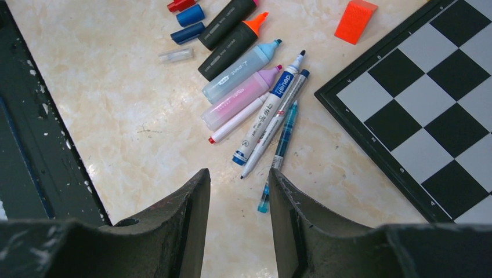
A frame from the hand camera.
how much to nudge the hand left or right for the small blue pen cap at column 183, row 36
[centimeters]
I'd say 7.0 cm left.
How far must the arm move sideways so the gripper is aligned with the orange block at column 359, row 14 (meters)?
Something like 0.117 m right.
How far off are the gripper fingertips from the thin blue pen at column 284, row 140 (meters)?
That's about 0.117 m.
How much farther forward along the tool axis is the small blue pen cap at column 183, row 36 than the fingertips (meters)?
Approx. 0.207 m.
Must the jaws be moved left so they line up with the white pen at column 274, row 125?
No.
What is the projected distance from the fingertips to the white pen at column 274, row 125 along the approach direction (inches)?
3.9 in along the approach axis.
